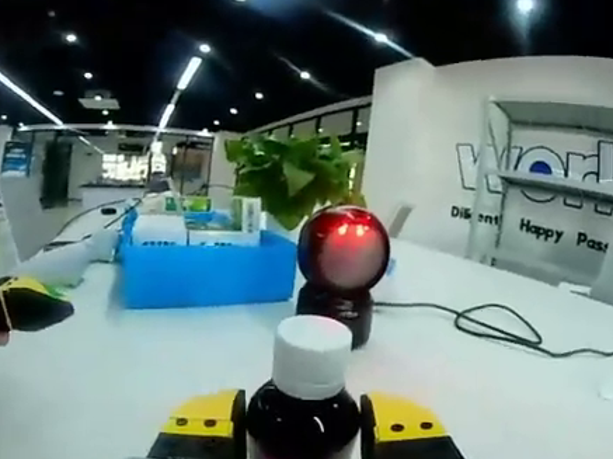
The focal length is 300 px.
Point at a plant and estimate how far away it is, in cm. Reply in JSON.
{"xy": [296, 176], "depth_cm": 59.4}
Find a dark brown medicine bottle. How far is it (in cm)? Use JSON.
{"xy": [303, 418], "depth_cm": 8.8}
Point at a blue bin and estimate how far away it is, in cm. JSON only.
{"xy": [163, 277], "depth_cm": 30.5}
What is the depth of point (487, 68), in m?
2.023
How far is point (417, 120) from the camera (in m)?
2.732
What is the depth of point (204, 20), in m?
2.377
